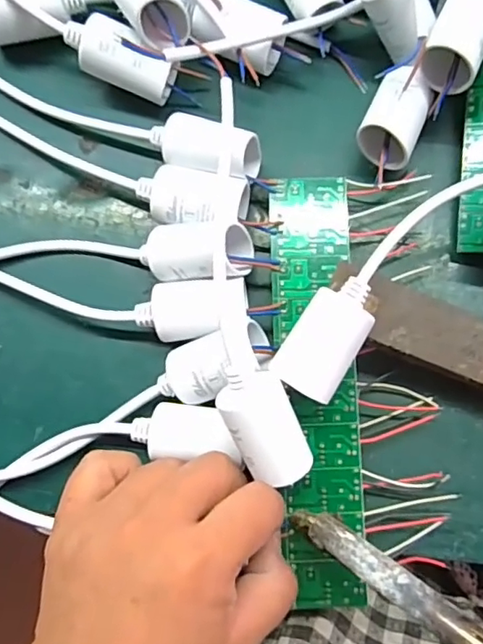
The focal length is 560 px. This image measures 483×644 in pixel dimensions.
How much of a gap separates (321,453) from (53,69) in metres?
0.253

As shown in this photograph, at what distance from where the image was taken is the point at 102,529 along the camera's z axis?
213 mm

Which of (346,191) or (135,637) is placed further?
(346,191)

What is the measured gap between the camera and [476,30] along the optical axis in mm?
257

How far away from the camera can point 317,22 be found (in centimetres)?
29.2

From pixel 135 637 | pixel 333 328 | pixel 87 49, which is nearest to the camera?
pixel 135 637

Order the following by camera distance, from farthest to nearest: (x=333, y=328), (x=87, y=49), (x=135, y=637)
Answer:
1. (x=87, y=49)
2. (x=333, y=328)
3. (x=135, y=637)

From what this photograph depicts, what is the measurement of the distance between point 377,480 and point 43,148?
241 millimetres

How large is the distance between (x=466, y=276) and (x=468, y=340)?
47mm

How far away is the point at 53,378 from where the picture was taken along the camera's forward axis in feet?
0.962

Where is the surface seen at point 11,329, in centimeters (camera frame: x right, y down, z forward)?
(-11.3, 0.5, 29.9)

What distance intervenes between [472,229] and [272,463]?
0.155m

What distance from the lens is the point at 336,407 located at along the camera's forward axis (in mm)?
261

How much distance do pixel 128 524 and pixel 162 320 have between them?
0.094m

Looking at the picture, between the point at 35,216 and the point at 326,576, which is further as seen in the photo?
the point at 35,216

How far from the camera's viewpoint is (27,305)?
0.986 ft

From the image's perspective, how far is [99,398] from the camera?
0.286 metres

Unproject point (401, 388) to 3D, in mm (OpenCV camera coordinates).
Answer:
(81, 34, 272)

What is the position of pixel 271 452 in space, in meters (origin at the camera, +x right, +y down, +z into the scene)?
(0.013, 0.055, 0.230)

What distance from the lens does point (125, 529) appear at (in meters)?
0.209

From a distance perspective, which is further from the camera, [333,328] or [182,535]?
[333,328]

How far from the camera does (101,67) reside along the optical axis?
0.294 m

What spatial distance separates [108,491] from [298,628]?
11.0 cm
